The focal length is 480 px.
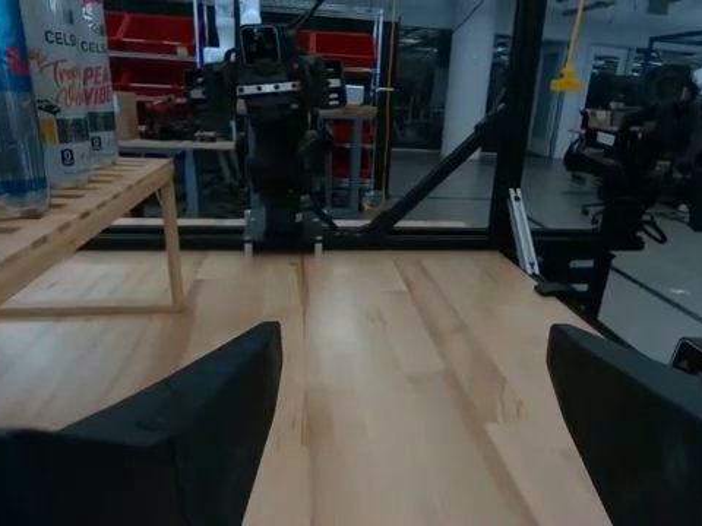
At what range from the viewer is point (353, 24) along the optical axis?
4.03m

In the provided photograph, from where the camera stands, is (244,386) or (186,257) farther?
(186,257)

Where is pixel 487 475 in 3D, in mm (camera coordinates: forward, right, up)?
(323, 96, -149)

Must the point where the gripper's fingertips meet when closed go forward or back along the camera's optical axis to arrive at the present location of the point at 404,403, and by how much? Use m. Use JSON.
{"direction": "forward", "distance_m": 0.287}

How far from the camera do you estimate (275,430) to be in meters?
0.36

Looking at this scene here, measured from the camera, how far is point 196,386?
72 mm

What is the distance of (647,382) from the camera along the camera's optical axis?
7.3 cm

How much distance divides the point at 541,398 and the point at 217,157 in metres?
2.93

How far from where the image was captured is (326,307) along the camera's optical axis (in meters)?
0.56

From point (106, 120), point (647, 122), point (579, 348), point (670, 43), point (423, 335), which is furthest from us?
point (670, 43)

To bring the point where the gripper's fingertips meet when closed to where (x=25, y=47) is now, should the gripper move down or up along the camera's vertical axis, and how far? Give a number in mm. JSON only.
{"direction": "up", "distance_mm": 135}

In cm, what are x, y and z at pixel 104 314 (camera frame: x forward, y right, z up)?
(52.9, -26.6, -5.6)

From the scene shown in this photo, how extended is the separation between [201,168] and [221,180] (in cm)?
15.5

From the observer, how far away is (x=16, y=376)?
41.8 cm

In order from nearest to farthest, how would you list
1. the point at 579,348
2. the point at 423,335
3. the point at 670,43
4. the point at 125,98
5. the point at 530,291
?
the point at 579,348 < the point at 423,335 < the point at 530,291 < the point at 125,98 < the point at 670,43

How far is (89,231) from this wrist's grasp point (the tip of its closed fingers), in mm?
262

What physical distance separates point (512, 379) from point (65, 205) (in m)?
0.38

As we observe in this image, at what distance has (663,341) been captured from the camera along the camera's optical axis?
239.0 cm

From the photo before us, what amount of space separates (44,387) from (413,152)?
469.3 centimetres

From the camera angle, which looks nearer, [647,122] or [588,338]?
[588,338]

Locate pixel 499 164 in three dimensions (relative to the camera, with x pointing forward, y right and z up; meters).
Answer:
(0.765, 0.245, 0.163)

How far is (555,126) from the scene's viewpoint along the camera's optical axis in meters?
4.50

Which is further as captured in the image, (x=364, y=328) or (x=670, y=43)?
(x=670, y=43)

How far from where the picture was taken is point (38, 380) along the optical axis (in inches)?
16.21

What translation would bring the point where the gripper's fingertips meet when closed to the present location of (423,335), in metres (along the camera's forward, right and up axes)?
(0.403, 0.062, -0.059)

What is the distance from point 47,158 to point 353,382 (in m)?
0.29

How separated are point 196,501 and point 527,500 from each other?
0.30 meters
